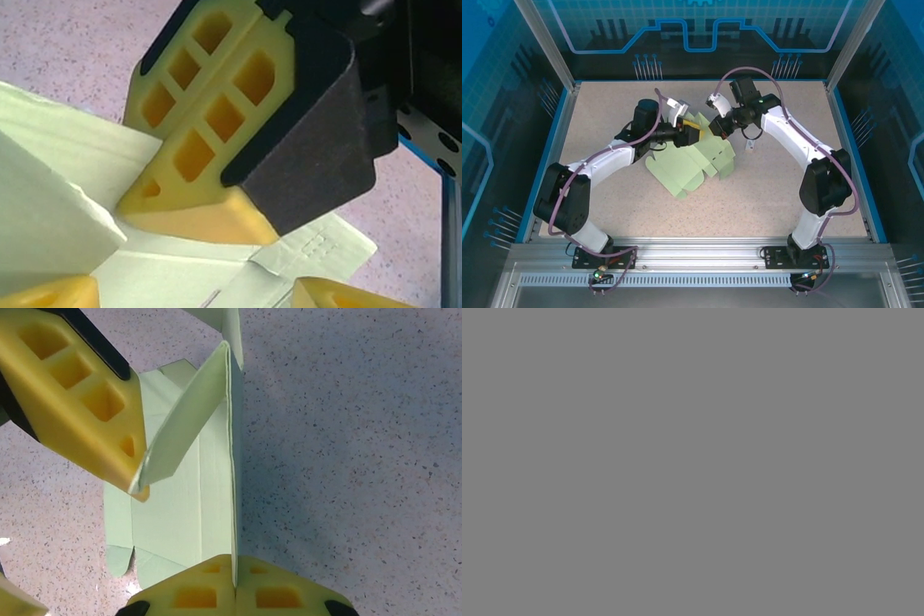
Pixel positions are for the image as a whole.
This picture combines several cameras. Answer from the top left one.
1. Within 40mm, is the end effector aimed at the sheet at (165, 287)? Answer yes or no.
No.
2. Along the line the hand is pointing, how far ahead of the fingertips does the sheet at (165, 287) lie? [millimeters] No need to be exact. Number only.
52
